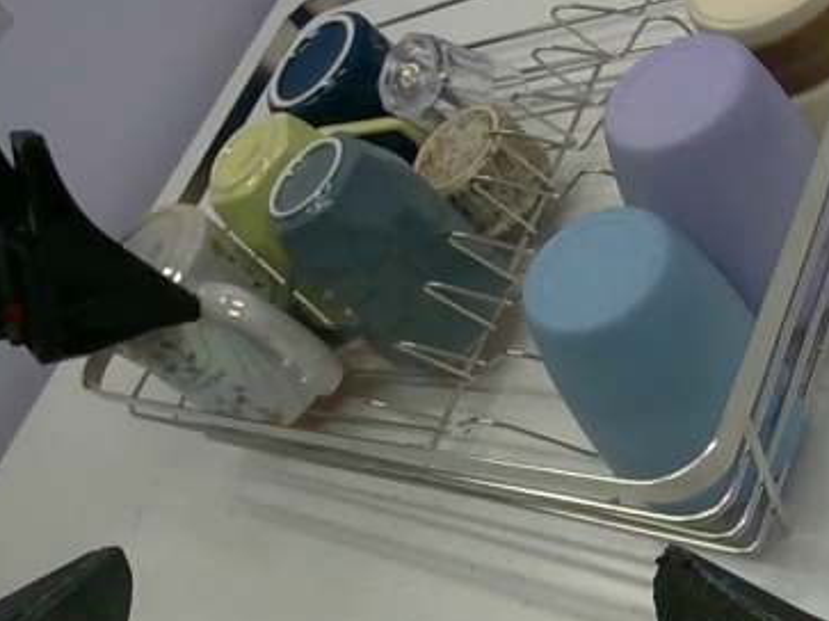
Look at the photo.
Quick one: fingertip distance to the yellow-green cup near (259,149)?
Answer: About 36.4cm.
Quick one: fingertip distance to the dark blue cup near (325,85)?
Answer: About 42.7cm.
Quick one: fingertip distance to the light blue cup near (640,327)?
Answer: About 14.6cm.
